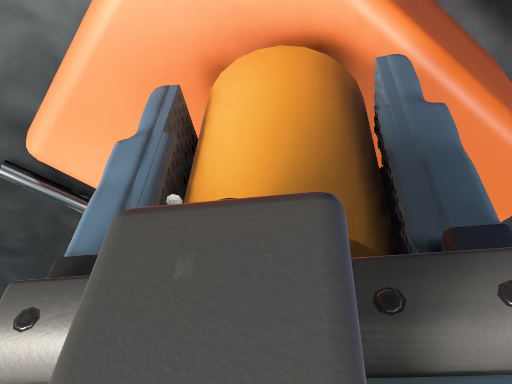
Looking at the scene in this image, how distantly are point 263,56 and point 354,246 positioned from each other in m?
0.078

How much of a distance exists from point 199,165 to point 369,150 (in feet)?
0.159

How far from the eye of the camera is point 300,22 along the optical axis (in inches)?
6.38

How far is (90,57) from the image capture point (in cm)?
17.6

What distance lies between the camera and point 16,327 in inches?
3.01

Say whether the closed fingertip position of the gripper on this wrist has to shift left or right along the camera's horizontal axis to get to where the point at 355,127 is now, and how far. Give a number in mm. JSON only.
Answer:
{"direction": "right", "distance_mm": 20}

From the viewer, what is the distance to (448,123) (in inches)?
4.32

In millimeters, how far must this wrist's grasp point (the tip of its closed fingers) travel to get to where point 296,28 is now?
32

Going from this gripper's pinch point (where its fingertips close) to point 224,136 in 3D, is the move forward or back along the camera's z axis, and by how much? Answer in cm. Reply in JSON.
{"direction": "back", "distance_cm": 3.3}

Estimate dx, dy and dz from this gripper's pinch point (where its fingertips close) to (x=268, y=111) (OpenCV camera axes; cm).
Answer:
(-0.5, 0.8, -3.3)

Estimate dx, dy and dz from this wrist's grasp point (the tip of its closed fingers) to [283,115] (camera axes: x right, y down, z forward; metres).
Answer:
(-0.001, 0.009, -0.035)

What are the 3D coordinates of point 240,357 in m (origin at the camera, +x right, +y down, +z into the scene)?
(-0.001, 0.016, 0.042)

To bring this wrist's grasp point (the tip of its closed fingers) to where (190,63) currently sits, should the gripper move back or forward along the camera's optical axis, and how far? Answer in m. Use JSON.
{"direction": "forward", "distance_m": 0.020}

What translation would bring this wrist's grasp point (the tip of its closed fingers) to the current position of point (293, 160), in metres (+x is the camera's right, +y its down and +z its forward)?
(0.001, 0.022, -0.048)

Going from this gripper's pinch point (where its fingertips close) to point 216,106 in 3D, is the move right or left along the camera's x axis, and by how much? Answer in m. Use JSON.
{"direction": "left", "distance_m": 0.021}

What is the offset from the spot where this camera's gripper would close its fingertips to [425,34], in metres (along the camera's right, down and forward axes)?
(0.056, -0.030, 0.015)

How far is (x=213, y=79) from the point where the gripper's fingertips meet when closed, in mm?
39

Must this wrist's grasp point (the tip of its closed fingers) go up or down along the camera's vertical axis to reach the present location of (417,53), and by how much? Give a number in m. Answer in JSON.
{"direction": "up", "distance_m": 0.023}

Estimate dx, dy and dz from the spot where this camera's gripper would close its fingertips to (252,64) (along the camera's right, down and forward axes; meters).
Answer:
(-0.009, -0.011, -0.011)
